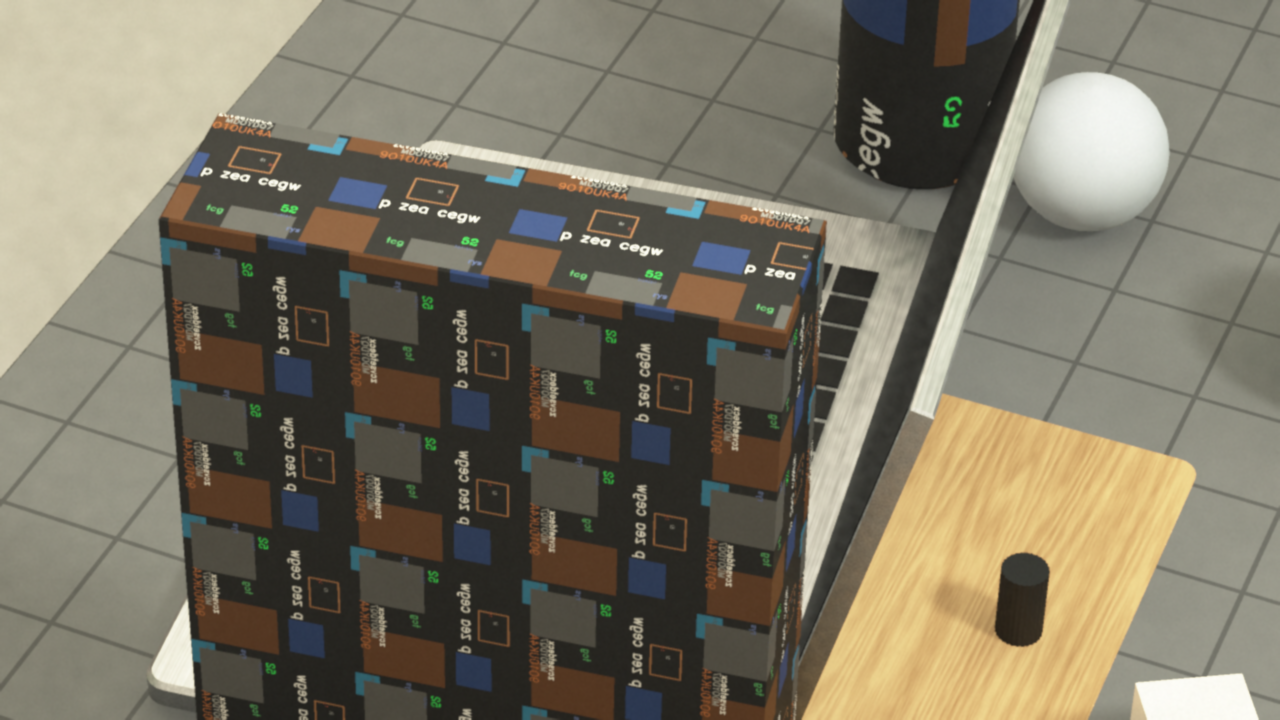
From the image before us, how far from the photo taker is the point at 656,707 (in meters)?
1.255

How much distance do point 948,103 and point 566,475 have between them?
18.53 inches

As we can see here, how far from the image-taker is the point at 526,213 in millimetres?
1181

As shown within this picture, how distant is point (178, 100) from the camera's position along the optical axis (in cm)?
307.4

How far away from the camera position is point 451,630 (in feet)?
4.123

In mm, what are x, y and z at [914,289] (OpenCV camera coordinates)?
(110, -28, 1592)

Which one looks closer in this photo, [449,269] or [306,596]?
[449,269]

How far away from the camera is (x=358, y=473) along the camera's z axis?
4.012ft

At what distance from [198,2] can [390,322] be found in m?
2.031

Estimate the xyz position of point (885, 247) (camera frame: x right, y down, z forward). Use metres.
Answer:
(0.100, -0.046, 1.612)

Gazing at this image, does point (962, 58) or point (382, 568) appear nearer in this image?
point (382, 568)

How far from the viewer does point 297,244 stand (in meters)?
1.169

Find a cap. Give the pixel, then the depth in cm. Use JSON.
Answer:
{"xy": [1022, 599], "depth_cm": 144.1}

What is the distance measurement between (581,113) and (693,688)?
0.498 m

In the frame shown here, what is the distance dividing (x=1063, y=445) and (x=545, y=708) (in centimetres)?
34.4

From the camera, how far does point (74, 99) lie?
307.2cm

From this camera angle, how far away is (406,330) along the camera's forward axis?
117.9 centimetres

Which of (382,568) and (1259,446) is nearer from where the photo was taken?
(382,568)
